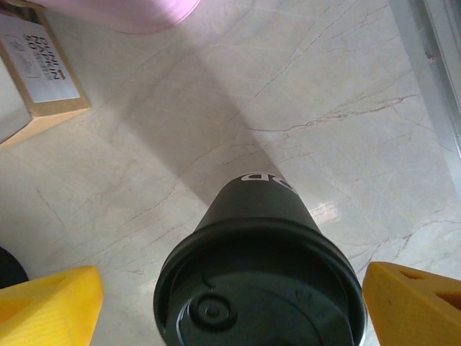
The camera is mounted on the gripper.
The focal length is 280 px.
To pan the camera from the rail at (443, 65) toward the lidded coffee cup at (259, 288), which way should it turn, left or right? left
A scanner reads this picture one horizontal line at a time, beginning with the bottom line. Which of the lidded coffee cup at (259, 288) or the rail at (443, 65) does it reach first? the lidded coffee cup
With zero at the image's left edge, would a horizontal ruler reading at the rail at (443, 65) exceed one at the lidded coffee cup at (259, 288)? yes
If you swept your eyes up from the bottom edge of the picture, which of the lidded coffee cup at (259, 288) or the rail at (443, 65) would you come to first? the lidded coffee cup
